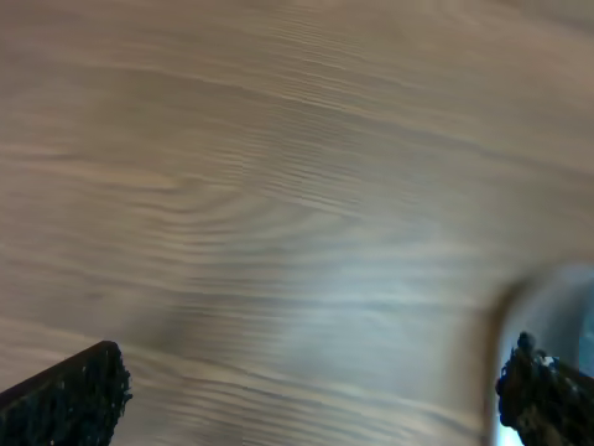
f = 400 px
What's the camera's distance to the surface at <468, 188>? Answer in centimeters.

Roughly 32.2 centimeters.

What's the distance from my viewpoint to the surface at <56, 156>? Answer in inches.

About 12.2 inches from the camera.

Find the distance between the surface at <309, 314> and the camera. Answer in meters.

It's 0.287 meters away.

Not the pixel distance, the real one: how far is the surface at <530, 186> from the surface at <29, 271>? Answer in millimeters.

It's about 388 millimeters.

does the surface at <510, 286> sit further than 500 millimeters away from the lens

No.

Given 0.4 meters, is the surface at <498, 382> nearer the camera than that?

Yes.

